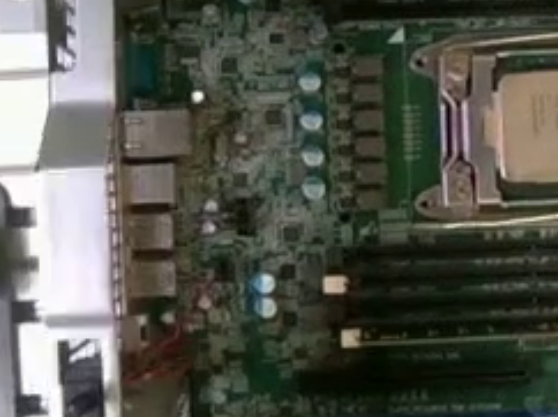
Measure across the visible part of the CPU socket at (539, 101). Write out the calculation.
Actual span ≈ 7.3 cm
Endpoints: (536, 35), (545, 221)
Span in pixels = √((545 - 536)² + (221 - 35)²) = 186 px
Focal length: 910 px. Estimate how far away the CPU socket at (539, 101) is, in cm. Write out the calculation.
Depth = focal length · actual span / span in pixels = 910 · 7.3 / 186 = 35.7 cm
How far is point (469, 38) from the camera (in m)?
0.356
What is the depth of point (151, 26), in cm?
35.4
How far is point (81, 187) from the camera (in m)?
0.206
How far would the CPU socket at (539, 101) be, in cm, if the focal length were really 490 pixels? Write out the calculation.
Depth = focal length · actual span / span in pixels = 490 · 7.3 / 186 = 19.2 cm
